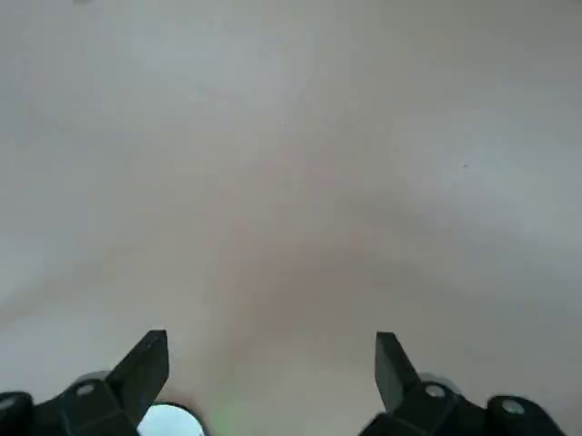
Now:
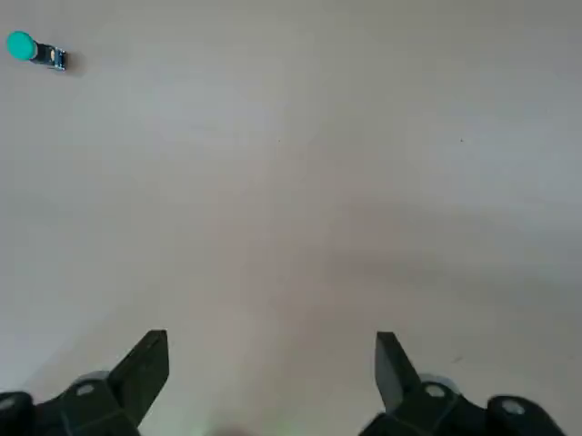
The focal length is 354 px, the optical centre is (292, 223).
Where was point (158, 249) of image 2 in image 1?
[133, 208]
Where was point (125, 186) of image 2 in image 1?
[109, 137]
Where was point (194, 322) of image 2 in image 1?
[157, 289]
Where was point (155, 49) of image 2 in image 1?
out of view
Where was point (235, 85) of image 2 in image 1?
[244, 54]
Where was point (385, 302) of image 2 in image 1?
[351, 305]
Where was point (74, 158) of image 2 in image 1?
[57, 95]
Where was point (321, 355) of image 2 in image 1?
[278, 343]
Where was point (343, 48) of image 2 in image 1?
[364, 40]
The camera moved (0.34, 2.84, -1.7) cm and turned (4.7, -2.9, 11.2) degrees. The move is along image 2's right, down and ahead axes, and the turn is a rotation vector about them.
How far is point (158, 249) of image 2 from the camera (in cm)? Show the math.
Match in image 1: (133, 208)
Lens distortion: small
Without the rotation = (133, 208) rotated by (-4.7, 2.9, -11.2) degrees = (156, 266)
Parallax in y = 266 − 249 = 17 px
Pixels from centre = 266 − 223 = 43 px
Depth = (focal length × move down − pixels from centre × move ahead) / parallax = (354 × 2.84 − 43 × (-1.7)) / 17 = (1005.36 − (-73.1)) / 17 = 1078.46 / 17 = 63.4 cm
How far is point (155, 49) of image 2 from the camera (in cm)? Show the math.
Match in image 1: out of view, so can't triangulate
Depth by eye ≈ 56.7 cm
